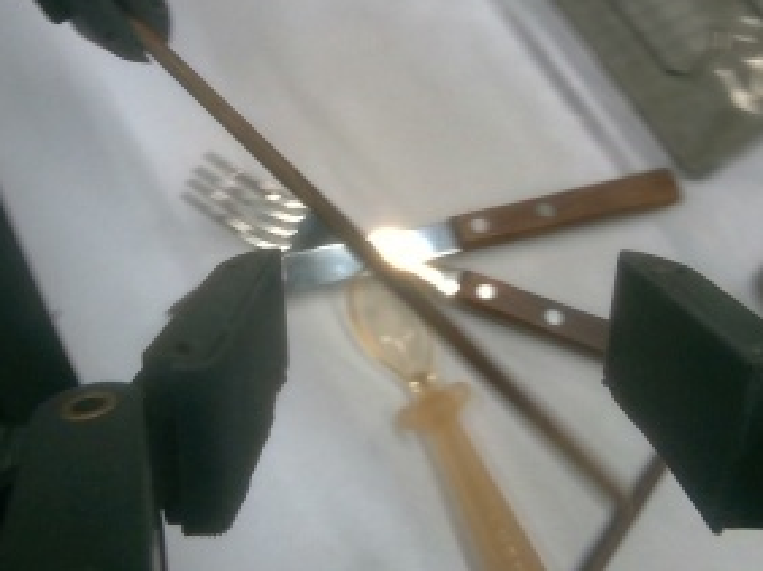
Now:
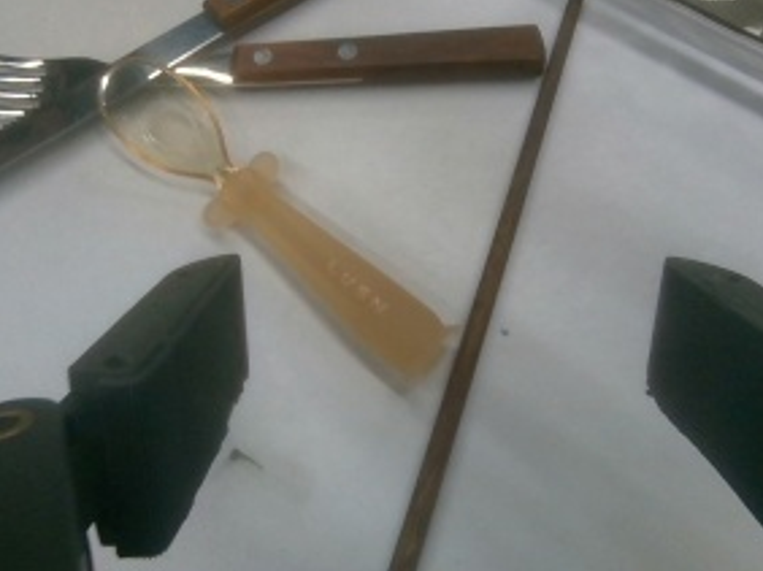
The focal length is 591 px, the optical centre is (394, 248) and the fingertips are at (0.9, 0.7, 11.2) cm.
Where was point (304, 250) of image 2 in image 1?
[471, 490]
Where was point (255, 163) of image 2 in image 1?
[452, 389]
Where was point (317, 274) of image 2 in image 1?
[478, 518]
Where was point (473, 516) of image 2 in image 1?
out of view
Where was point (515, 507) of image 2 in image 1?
out of view
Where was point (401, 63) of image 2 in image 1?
[589, 344]
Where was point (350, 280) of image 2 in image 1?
[504, 537]
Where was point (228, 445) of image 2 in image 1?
out of view
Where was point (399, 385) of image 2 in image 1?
out of view
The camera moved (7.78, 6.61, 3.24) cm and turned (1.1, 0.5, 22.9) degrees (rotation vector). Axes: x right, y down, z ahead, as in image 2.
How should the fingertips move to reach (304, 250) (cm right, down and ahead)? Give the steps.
Same point in image 1: (471, 490)
Lens distortion: small
With the camera's turn undone = (471, 490) rotated by (-1.1, -0.5, -22.9) degrees = (557, 454)
Disparity in x = 557 - 304 = 253 px
Pixels from centre = 557 - 394 = 163 px
Depth = (focal length * move right - pixels from centre * move ahead) / disparity = (591 * 7.78 - 163 * 3.24) / 253 = (4597.98 - 528.12) / 253 = 4069.86 / 253 = 16.1 cm
Right of the camera = (x - centre x) * depth / focal length = (304 - 394) * 16.1 / 591 = -2.5 cm
Down from the camera = (y - centre y) * depth / focal length = (250 - 248) * 16.1 / 591 = 0.1 cm
Offset = (right, down, depth) - fingertips = (-2.5, 0.1, 16.1) - (0.9, 0.7, 11.2) = (-3.4, -0.6, 4.9) cm
Would the fingertips close on that exact spot? no
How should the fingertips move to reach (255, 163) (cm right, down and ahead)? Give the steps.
Same point in image 1: (452, 389)
Lens distortion: small
With the camera's turn undone = (452, 389) rotated by (-1.1, -0.5, -22.9) degrees = (500, 368)
Disparity in x = 500 - 255 = 245 px
Pixels from centre = 500 - 394 = 106 px
Depth = (focal length * move right - pixels from centre * move ahead) / disparity = (591 * 7.78 - 106 * 3.24) / 245 = (4597.98 - 343.44) / 245 = 4254.54 / 245 = 17.4 cm
Right of the camera = (x - centre x) * depth / focal length = (255 - 394) * 17.4 / 591 = -4.1 cm
Down from the camera = (y - centre y) * depth / focal length = (163 - 248) * 17.4 / 591 = -2.5 cm
Offset = (right, down, depth) - fingertips = (-4.1, -2.5, 17.4) - (0.9, 0.7, 11.2) = (-5.0, -3.2, 6.2) cm
Would the fingertips close on that exact spot? no
